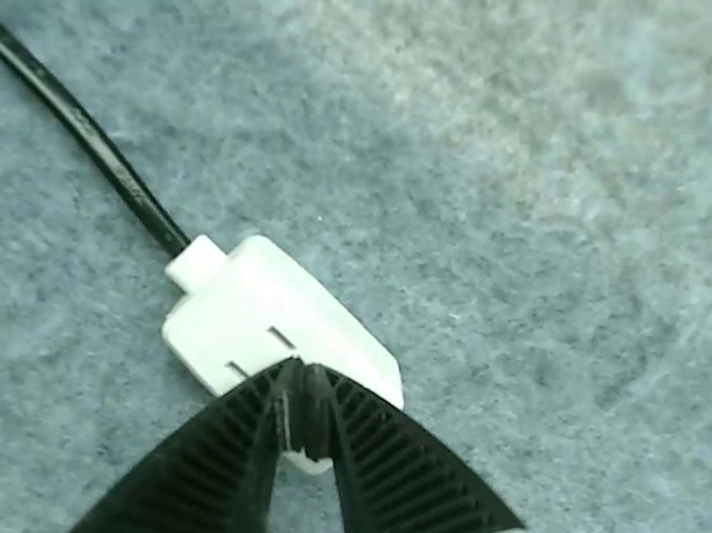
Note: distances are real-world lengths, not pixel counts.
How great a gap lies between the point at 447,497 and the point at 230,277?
72mm

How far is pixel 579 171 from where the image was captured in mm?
155

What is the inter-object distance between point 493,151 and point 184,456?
10.8 cm

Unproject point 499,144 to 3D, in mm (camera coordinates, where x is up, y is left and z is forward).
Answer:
(33, -38, 155)

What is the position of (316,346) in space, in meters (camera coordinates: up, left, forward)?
(-0.019, 0.009, 0.134)

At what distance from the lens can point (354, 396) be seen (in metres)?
0.11

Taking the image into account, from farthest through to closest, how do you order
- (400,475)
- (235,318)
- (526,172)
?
(526,172) > (235,318) > (400,475)

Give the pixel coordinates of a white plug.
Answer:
(271, 323)

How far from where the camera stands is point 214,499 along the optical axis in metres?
0.09

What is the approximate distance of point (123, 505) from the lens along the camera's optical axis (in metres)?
0.08

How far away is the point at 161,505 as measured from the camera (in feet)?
0.28

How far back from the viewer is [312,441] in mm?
111

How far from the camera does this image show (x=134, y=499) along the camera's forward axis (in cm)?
8.6

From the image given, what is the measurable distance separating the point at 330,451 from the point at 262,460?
14 mm

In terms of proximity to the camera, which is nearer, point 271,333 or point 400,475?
point 400,475

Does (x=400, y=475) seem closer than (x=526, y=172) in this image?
Yes

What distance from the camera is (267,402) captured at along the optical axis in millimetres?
109

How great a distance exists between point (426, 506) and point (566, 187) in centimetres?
10.1
